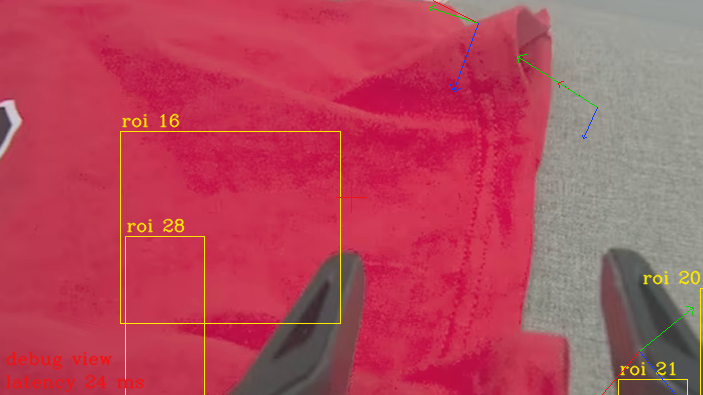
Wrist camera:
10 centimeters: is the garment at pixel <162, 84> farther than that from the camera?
Yes.
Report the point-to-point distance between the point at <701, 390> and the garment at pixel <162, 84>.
17.0 centimeters.
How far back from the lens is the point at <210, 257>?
15.9 centimeters.
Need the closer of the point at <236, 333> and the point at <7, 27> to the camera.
The point at <236, 333>.
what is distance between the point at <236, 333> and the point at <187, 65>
9.5 centimeters.
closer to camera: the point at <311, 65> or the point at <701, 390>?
The point at <701, 390>.
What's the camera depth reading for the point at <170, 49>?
20.9 centimeters.
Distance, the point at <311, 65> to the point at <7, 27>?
9.5 centimeters.
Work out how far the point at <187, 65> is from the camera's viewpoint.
20.3 centimeters.
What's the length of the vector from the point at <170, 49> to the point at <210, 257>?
8.0 centimeters.
